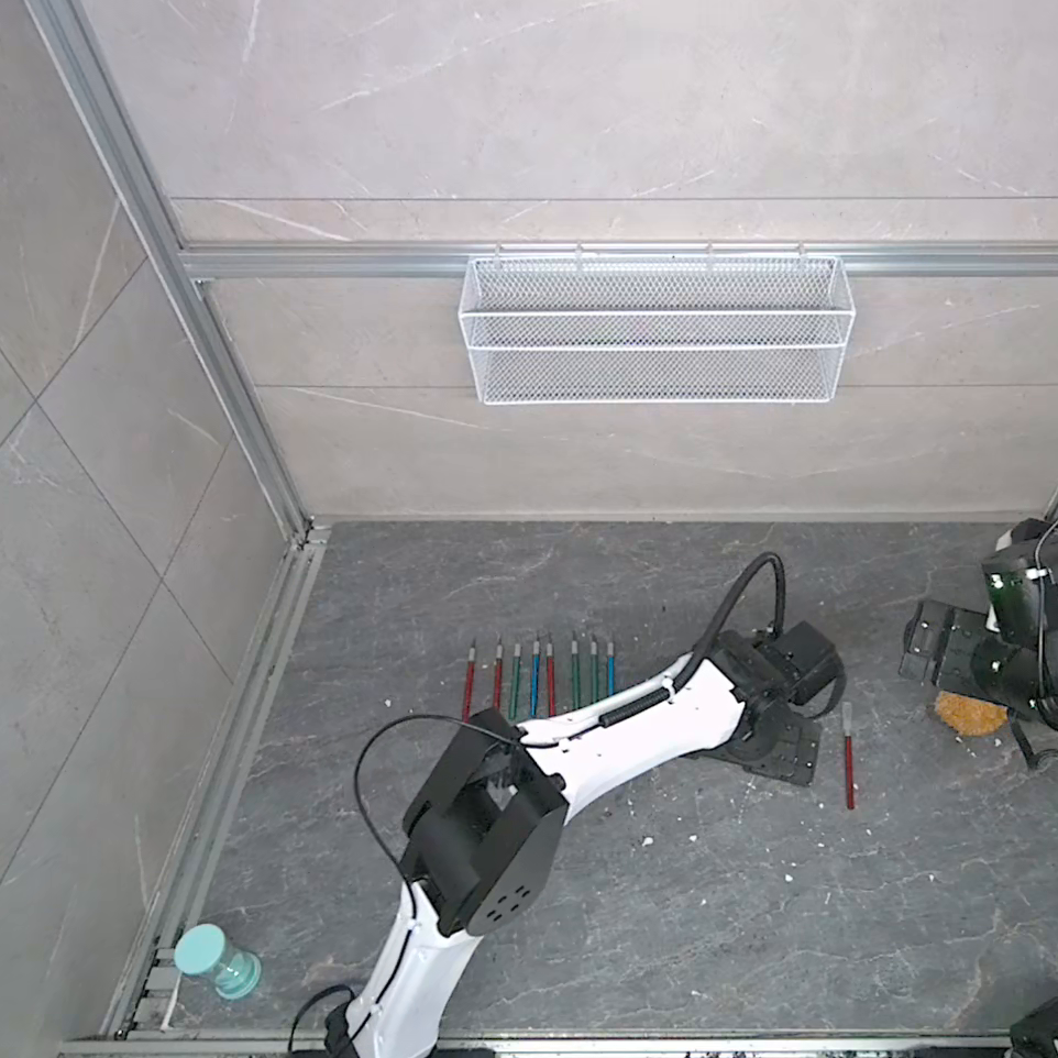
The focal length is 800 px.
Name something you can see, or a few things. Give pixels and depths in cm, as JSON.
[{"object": "blue carving knife", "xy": [537, 669], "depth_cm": 105.9}, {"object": "teal sand timer", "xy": [205, 949], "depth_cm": 74.8}, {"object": "white wire mesh basket", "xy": [531, 338], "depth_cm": 90.2}]
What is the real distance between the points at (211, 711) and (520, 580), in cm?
44.3
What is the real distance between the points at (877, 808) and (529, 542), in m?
0.616
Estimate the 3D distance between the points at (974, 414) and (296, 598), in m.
1.008
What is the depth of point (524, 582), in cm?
116.2
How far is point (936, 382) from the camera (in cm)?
108.7
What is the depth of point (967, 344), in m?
1.044
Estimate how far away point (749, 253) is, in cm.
91.7
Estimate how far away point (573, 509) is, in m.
1.258
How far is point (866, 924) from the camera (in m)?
0.853
